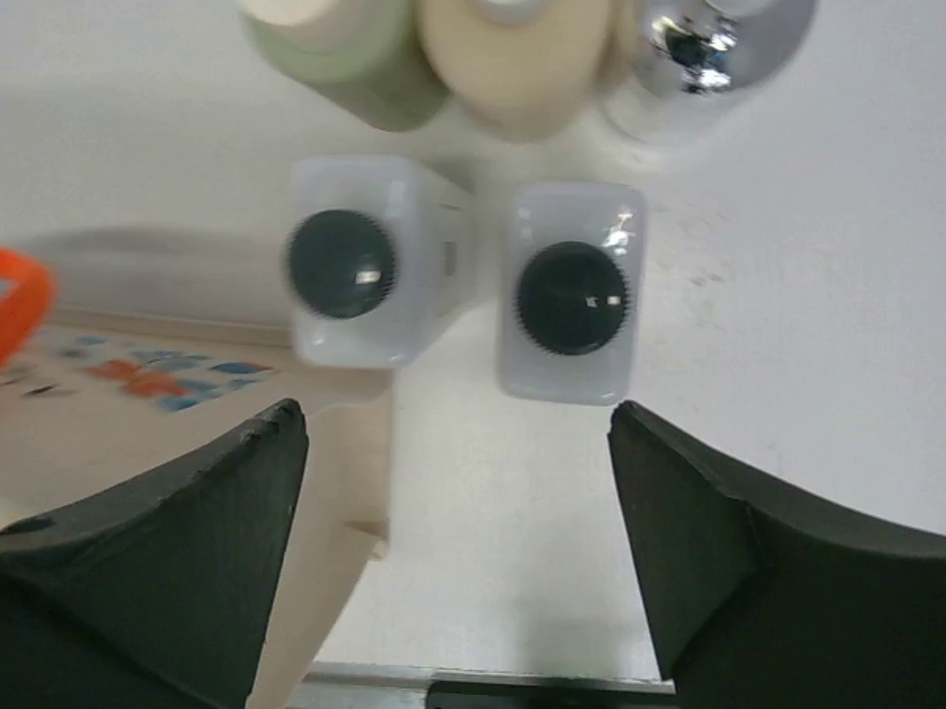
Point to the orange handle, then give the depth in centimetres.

[21, 297], 24 cm

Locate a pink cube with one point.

I can't spot any pink cube.

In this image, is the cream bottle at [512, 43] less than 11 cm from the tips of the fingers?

no

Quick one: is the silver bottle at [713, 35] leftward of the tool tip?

no

